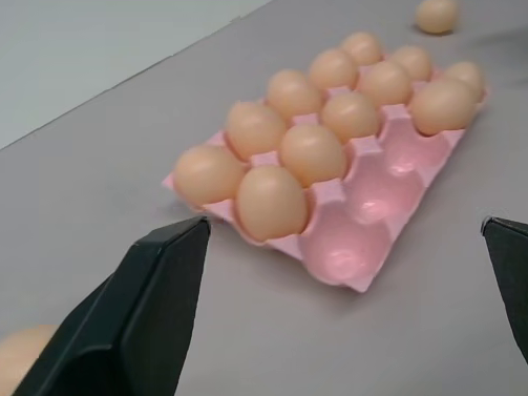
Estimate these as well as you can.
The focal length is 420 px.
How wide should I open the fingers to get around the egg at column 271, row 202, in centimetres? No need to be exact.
4 cm

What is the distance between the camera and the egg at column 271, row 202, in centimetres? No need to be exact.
21 cm

